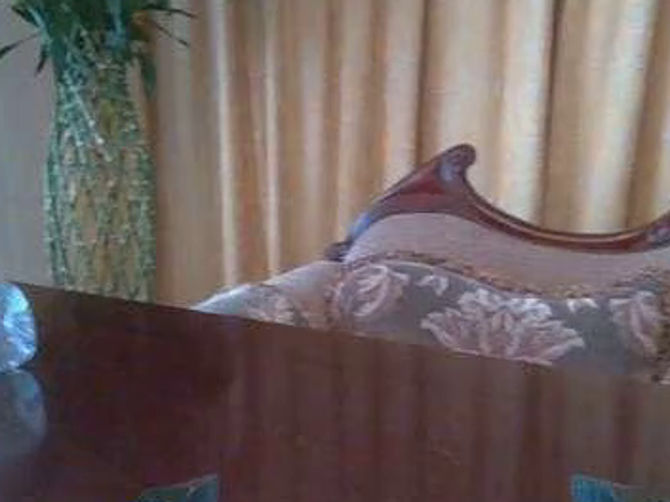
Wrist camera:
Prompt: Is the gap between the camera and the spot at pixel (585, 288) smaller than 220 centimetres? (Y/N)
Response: Y.

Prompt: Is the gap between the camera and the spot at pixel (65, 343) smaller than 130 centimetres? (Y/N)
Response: Y.

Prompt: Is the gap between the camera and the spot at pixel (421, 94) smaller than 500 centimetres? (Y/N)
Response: Y.

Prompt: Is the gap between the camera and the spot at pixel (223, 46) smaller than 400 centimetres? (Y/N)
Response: Y.

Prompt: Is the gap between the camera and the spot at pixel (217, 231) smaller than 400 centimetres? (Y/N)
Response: Y.

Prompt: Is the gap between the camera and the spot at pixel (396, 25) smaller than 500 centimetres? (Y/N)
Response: Y.

